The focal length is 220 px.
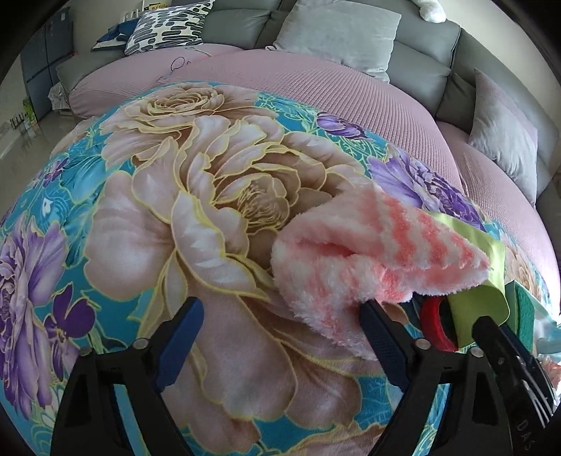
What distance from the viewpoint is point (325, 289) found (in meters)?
0.10

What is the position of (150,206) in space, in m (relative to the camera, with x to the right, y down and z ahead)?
(-0.098, -0.027, 0.142)

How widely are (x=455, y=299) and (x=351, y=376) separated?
0.10m

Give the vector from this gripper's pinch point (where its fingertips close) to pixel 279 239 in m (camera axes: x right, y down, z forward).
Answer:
(0.001, -0.036, 0.002)

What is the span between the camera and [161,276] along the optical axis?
0.408 ft

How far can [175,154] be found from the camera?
0.17 m

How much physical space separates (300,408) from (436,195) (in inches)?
10.28

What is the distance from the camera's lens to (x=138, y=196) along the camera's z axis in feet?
0.47

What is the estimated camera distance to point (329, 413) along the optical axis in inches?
3.76

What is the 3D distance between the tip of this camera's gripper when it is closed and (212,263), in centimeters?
4.7

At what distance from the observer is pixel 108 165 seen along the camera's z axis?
0.497ft

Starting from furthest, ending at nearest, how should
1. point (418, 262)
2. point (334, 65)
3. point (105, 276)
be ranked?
point (334, 65) → point (105, 276) → point (418, 262)

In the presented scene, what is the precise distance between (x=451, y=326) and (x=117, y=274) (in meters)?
0.25

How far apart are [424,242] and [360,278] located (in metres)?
0.04

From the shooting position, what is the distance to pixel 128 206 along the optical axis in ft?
0.45

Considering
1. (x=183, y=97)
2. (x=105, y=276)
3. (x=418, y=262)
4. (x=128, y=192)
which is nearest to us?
(x=418, y=262)

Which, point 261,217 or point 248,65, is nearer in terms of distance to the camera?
point 261,217

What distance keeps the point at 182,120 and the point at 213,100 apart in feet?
0.22

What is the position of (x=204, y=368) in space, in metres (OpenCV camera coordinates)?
(-0.043, 0.073, 0.104)

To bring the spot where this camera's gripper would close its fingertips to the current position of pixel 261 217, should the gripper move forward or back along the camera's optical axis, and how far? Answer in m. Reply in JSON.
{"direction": "forward", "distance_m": 0.023}

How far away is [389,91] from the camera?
0.41m

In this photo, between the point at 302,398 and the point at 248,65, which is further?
the point at 248,65

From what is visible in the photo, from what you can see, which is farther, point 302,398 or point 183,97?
point 183,97

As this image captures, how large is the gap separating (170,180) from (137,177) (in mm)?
34

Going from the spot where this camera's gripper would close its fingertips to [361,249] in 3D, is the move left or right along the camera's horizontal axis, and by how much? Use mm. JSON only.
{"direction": "right", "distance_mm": 44}

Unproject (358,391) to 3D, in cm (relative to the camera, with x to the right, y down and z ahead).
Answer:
(4.8, 9.3, 10.3)

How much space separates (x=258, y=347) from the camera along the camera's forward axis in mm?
114
